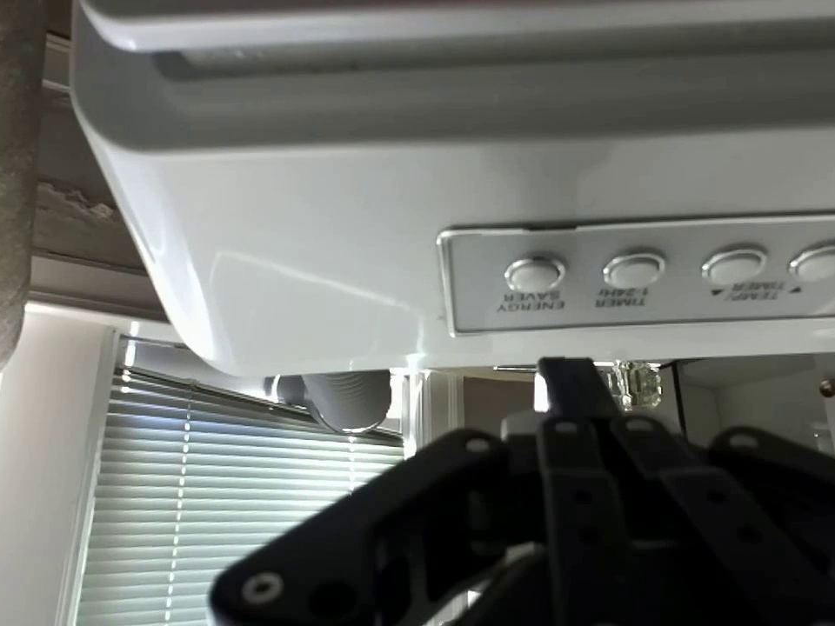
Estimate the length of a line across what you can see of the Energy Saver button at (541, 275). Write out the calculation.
True size ~ 1.6 cm
Endpoints: (504, 275), (564, 275)
Size in pixels = 564 - 504 = 60 px
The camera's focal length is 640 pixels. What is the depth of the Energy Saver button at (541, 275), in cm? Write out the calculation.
Distance from the camera = focal length * true size / size in pixels = 640 * 1.6 / 60 = 17.1 cm
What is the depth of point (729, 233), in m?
0.156
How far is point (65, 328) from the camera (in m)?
1.025
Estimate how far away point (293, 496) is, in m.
1.165
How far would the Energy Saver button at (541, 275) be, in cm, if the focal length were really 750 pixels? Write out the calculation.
Distance from the camera = focal length * true size / size in pixels = 750 * 1.6 / 60 = 20.0 cm
